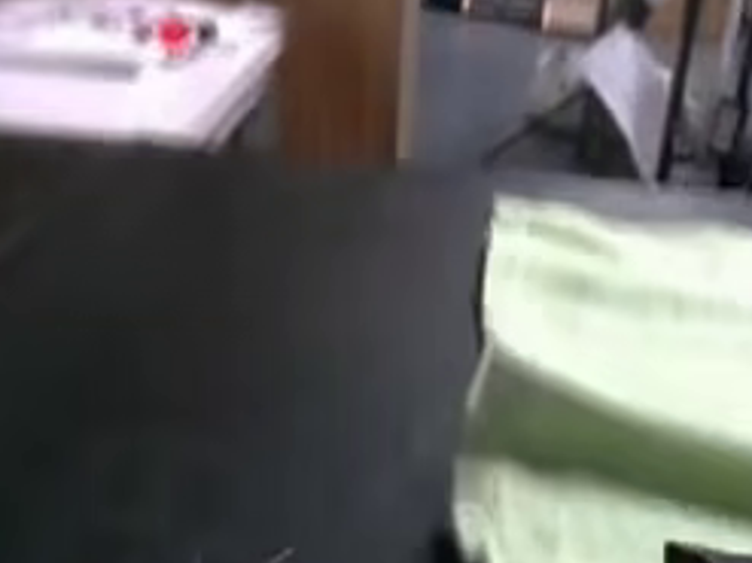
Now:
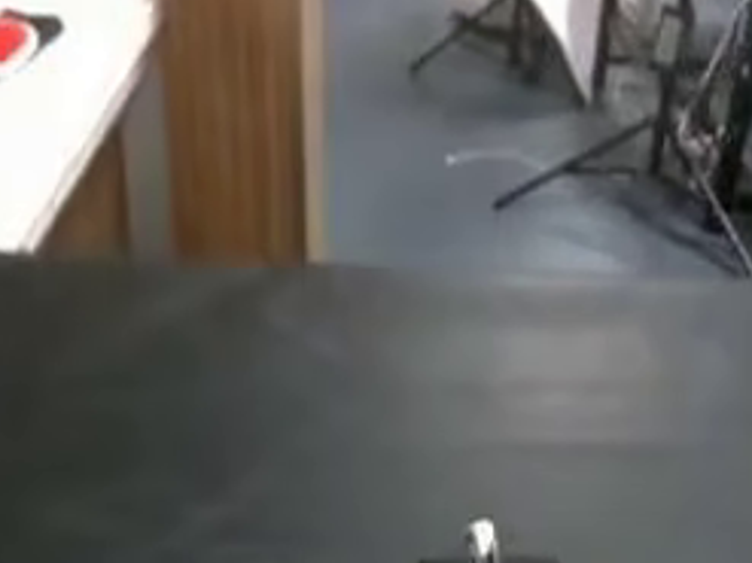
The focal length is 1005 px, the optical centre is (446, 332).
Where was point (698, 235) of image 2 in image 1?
hidden
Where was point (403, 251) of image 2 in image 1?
hidden
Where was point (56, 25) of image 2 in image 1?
[211, 27]
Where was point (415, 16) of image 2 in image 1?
[490, 116]
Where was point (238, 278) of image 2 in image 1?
[359, 161]
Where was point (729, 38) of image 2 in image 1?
out of view
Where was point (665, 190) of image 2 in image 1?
hidden
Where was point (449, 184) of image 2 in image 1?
hidden
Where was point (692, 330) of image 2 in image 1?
[692, 209]
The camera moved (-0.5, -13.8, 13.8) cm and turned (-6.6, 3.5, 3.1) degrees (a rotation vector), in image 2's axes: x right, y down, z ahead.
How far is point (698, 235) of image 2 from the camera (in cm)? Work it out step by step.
Same point in image 1: hidden, so can't triangulate
Estimated depth ≈ 234.1 cm
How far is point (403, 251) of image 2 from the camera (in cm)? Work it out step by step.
Same point in image 1: hidden, so can't triangulate
Estimated depth ≈ 221.3 cm
